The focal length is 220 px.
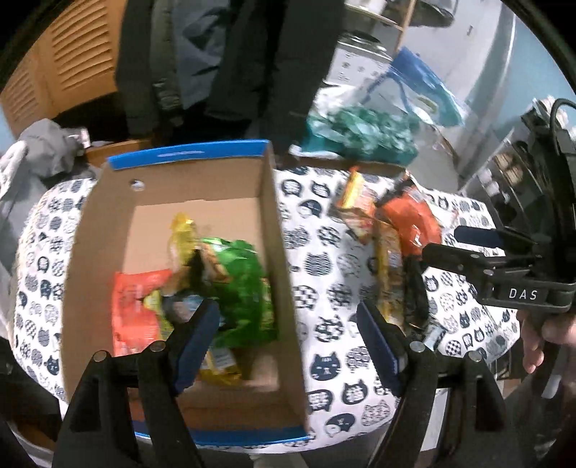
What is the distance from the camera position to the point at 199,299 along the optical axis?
7.13 inches

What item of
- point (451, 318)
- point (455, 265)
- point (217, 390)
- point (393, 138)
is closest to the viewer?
point (455, 265)

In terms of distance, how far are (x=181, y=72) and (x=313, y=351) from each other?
23.27 inches

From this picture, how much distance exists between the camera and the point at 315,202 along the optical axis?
1.117 ft

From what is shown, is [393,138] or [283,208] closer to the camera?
[283,208]

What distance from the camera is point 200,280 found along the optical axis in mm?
200

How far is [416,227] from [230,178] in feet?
0.962

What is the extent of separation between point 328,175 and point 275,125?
0.534 feet

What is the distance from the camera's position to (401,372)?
6.2 cm

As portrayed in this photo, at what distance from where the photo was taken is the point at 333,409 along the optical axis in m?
0.208

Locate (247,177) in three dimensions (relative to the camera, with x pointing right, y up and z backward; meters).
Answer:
(-0.055, 0.092, -0.299)

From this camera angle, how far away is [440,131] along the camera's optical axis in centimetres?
136.4

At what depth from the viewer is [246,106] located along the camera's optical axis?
48.9cm

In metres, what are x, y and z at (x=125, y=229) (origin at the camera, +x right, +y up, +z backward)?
(-0.244, 0.020, -0.269)

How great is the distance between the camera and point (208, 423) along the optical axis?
14.6cm

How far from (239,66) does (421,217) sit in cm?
51.3

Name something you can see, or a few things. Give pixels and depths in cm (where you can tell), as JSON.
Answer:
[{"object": "red-yellow packet", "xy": [355, 205], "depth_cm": 29.9}, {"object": "cat-print tablecloth", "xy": [324, 274], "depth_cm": 29.1}, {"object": "orange-red packet", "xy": [133, 310], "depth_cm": 21.0}, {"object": "louvred wooden door", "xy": [72, 54]}, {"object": "yellow packet", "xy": [184, 230], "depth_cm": 25.8}, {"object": "orange bag", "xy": [410, 223], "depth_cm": 30.9}]

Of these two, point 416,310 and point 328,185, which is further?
point 328,185
